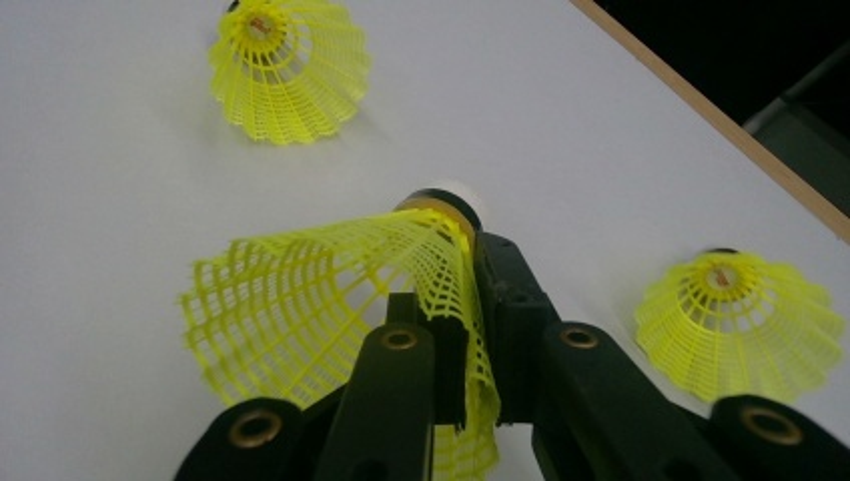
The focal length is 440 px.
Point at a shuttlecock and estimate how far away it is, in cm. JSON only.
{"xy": [291, 63], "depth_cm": 20.5}
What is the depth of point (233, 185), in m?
0.172
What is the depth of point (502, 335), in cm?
7.6
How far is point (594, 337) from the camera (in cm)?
7.0
